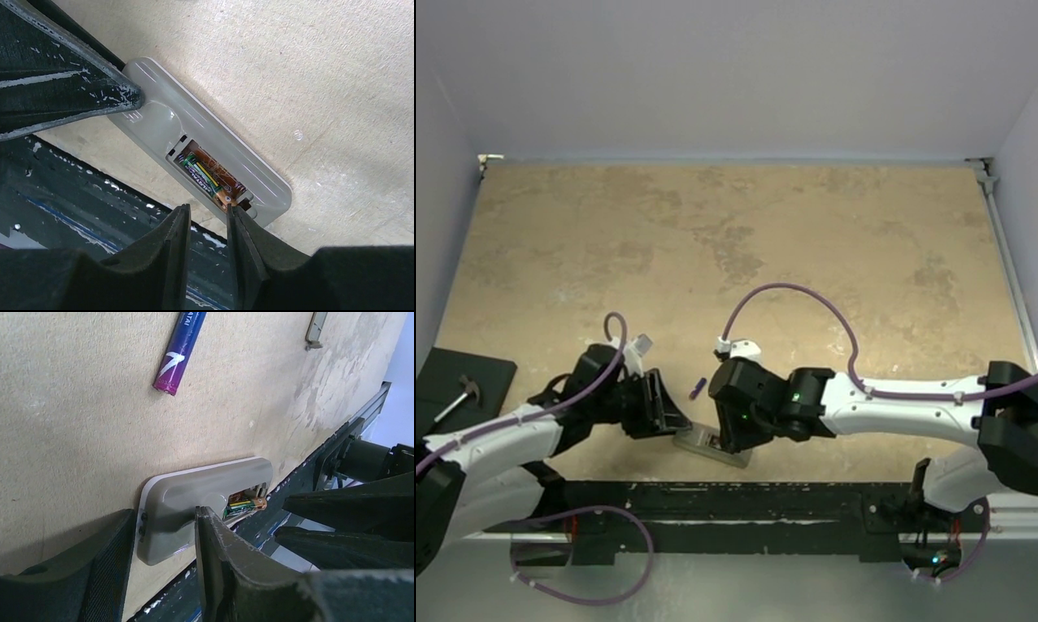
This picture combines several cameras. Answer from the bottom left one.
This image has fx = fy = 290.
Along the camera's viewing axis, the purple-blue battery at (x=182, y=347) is five inches out.
